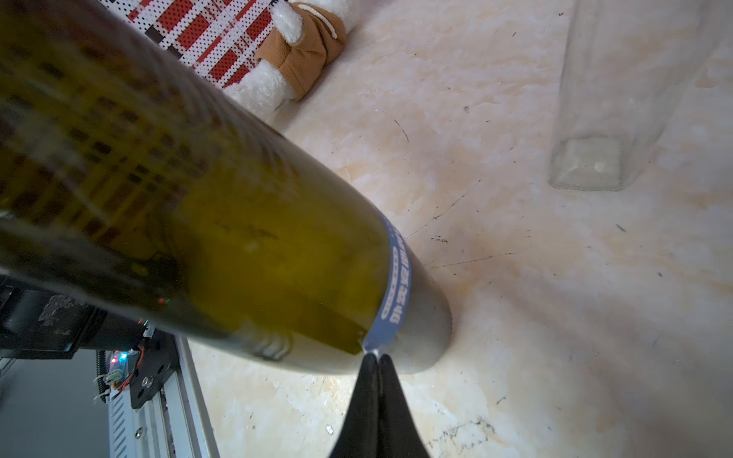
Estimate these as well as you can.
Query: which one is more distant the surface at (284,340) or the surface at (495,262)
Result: Of the pair the surface at (284,340) and the surface at (495,262), the one farther out is the surface at (495,262).
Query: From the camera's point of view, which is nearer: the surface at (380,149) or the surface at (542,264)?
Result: Depth-wise, of the surface at (380,149) and the surface at (542,264), the nearer is the surface at (542,264).
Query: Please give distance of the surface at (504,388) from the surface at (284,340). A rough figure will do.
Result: A string stretched from the surface at (504,388) to the surface at (284,340) would measure 175 millimetres.
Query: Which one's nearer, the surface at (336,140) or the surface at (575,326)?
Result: Measured from the camera, the closer of the surface at (336,140) and the surface at (575,326) is the surface at (575,326).
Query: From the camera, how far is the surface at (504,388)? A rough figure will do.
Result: The camera is separated from the surface at (504,388) by 181 millimetres.
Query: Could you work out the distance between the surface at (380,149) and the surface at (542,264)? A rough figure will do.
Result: Between the surface at (380,149) and the surface at (542,264), the distance is 215 millimetres.
